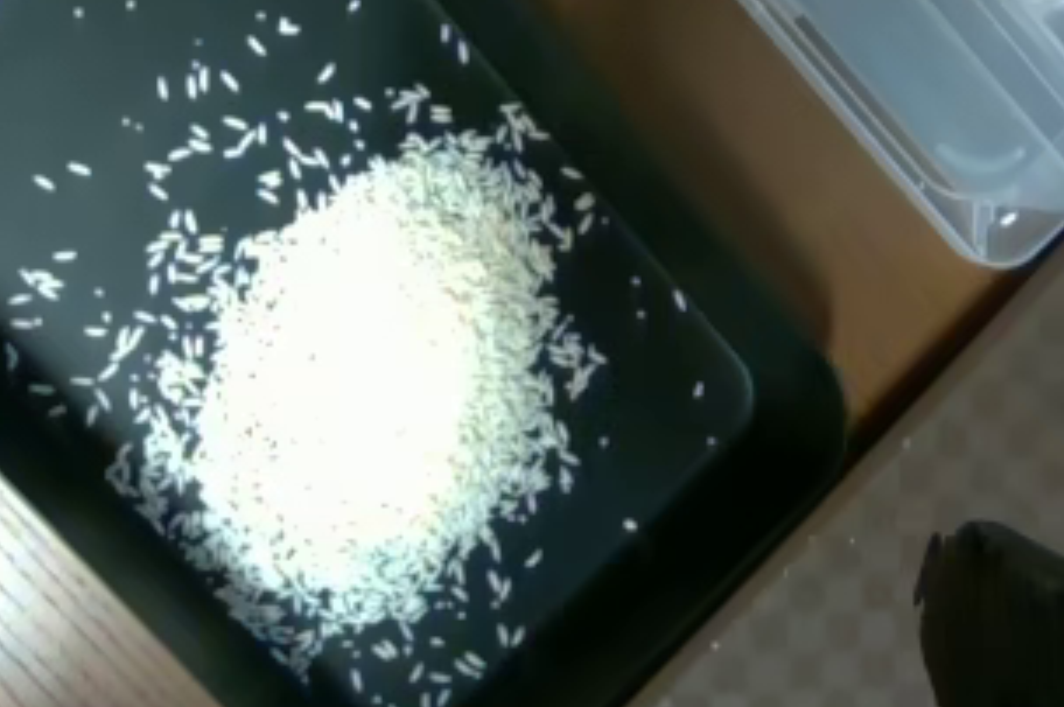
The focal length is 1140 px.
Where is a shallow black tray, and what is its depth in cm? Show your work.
Location: (719, 463)
Opposite edges: (57, 526), (562, 47)
Apparent span = √((562 - 57)² + (526 - 47)²) = 696 px
True span ≈ 20.2 cm
Distance = focal length × true span / apparent span = 1140 × 20.2 / 696 = 33.1 cm
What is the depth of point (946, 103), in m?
0.333
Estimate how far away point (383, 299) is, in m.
0.341
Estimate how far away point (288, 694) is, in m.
0.333
